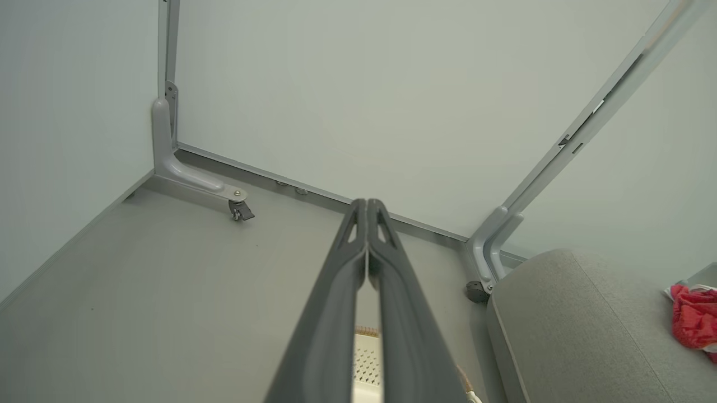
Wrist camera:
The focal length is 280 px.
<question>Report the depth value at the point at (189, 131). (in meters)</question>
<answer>0.70 m</answer>
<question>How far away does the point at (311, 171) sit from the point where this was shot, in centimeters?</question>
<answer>77 cm</answer>
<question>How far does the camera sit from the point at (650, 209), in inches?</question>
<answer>33 in</answer>
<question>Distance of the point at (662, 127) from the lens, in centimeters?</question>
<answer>69 cm</answer>
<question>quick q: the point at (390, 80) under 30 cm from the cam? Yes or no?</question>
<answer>no</answer>
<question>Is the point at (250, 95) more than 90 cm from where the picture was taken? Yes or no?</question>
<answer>no</answer>
